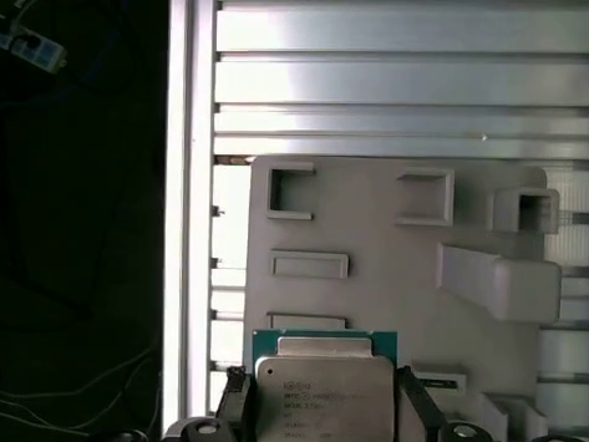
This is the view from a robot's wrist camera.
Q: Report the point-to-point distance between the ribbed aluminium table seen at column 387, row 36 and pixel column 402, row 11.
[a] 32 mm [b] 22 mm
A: [b]
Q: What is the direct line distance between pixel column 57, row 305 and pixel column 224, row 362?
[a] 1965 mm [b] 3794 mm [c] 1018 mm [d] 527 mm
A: [c]
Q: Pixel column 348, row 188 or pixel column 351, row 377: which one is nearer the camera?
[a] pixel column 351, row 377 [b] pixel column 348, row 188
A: [a]
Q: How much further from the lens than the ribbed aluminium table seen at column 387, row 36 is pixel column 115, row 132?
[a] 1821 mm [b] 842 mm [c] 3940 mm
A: [b]
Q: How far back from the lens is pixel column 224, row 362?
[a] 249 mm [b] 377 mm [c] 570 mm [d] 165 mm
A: [b]
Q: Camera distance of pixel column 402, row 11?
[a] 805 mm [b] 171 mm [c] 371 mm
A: [c]
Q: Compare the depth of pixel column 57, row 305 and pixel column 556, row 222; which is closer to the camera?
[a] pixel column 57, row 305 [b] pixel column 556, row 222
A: [b]
